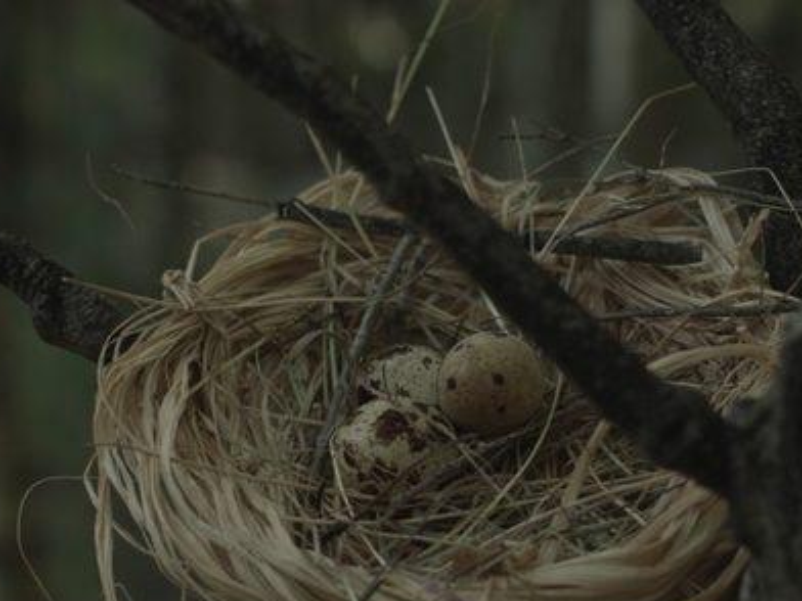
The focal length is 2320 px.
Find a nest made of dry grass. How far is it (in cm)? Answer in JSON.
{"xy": [487, 526], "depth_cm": 59.4}
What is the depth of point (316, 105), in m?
0.433
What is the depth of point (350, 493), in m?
0.611
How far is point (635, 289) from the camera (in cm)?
64.9
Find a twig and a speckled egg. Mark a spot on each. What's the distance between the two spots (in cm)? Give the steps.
Twig: at (402, 229), depth ~ 61.6 cm
Speckled egg: at (389, 444), depth ~ 63.1 cm
Gap across the image ~ 5.8 cm
Depth gap = 63.1 - 61.6 = 1.5 cm
Distance = sqrt(gap across the image**2 + depth gap**2) = sqrt(5.8**2 + 1.5**2) = 6.0 cm
